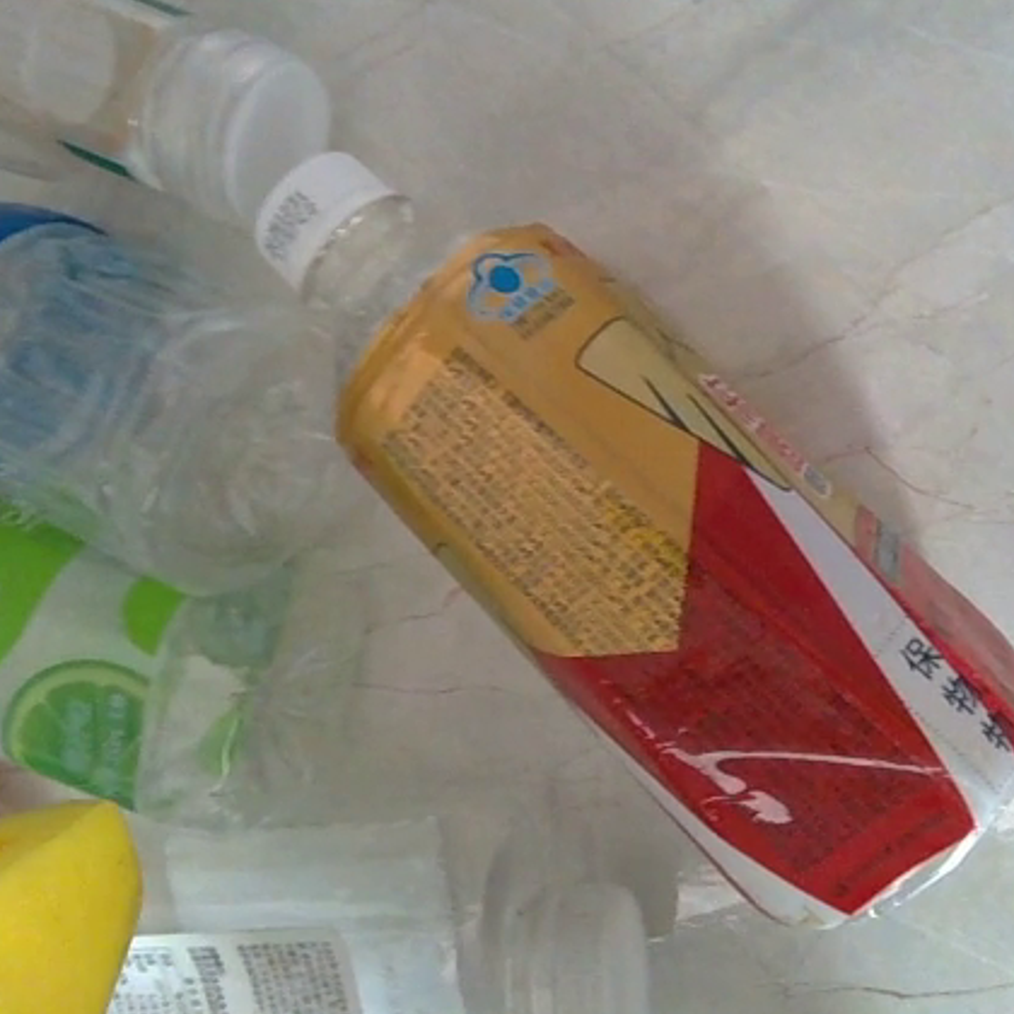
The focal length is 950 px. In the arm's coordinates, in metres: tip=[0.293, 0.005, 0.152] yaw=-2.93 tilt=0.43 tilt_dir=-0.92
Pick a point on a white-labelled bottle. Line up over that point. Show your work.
White-labelled bottle: at (30, 63)
Spot straight below the gripper: (686, 655)
Gap right in the image ≈ -0.143 m
Gap up in the image ≈ 0.121 m
Image right, in the arm's axes = (cos(yaw), sin(yaw)) = (cos(-2.93), sin(-2.93)) = (-0.978, -0.210)
Image up, in the arm's axes = (-sin(yaw), cos(yaw)) = (0.210, -0.978)
Move = gap right * image right + gap up * image up = -0.143 * (-0.978, -0.210) + 0.121 * (0.210, -0.978) = (0.165, -0.088) m
Goal = tip + move = (0.293, 0.005) + (0.165, -0.088) = (0.458, -0.083) m
Length of the move = sqrt(0.165^2 + (-0.088)^2) = 0.187 m
Lined up before the move (within 0.02 m)? 0.187 >= 0.02, so no
